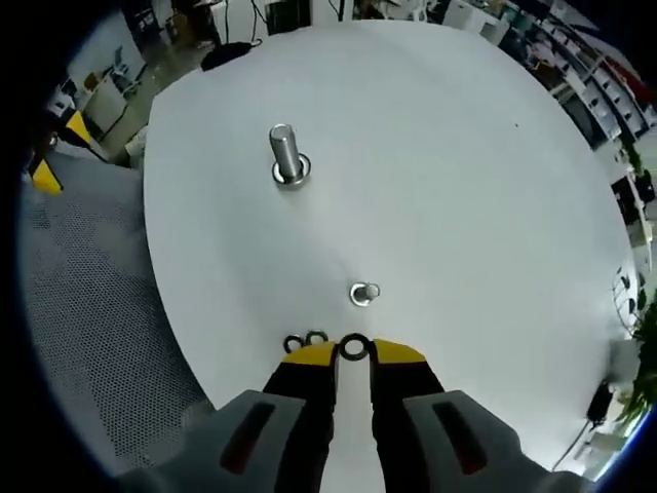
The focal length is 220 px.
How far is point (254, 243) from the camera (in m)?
0.19
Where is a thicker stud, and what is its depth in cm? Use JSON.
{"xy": [286, 157], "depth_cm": 16.2}
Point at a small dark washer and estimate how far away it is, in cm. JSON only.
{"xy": [354, 347], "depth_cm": 17.3}
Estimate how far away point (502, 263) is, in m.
0.20
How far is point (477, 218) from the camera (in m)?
0.21
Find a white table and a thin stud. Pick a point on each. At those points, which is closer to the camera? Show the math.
White table: pixel (461, 185), depth ≈ 21.9 cm
Thin stud: pixel (363, 295), depth ≈ 18.5 cm
Comparison: 18.5 < 21.9
Answer: thin stud
